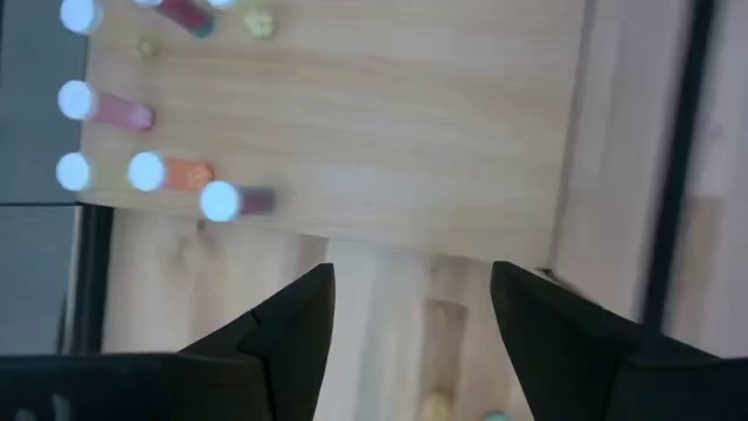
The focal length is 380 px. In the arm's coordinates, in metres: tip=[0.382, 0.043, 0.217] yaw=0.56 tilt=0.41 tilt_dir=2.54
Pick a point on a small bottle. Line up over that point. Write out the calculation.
Small bottle: pixel (157, 173)
Where the gripper would land: (432, 246)
Error right in the picture ≈ -0.180 m
Error up in the picture ≈ 0.050 m
Picture right, in the arm's axes = (cos(yaw), sin(yaw)) = (cos(0.56), sin(0.56)) = (0.847, 0.531)
Picture up, in the arm's axes = (-sin(yaw), cos(yaw)) = (-0.531, 0.847)
Move = error right * picture right + error up * picture up = -0.180 * (0.847, 0.531) + 0.050 * (-0.531, 0.847) = (-0.179, -0.053) m
New position = tip + move = (0.382, 0.043) + (-0.179, -0.053) = (0.203, -0.010) m
Length of the move = sqrt((-0.179)^2 + (-0.053)^2) = 0.187 m
Lined up to begin with (within 0.02 m)? 0.187 >= 0.02, so no
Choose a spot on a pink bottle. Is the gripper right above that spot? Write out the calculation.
Pink bottle: pixel (87, 104)
Where the gripper would land: (432, 246)
Error right in the picture ≈ -0.233 m
Error up in the picture ≈ 0.099 m
Picture right, in the arm's axes = (cos(yaw), sin(yaw)) = (cos(0.56), sin(0.56)) = (0.847, 0.531)
Picture up, in the arm's axes = (-sin(yaw), cos(yaw)) = (-0.531, 0.847)
Move = error right * picture right + error up * picture up = -0.233 * (0.847, 0.531) + 0.099 * (-0.531, 0.847) = (-0.250, -0.040) m
New position = tip + move = (0.382, 0.043) + (-0.250, -0.040) = (0.132, 0.003) m
Length of the move = sqrt((-0.250)^2 + (-0.040)^2) = 0.253 m
Lined up (within 0.02 m)? 0.253 >= 0.02, so no
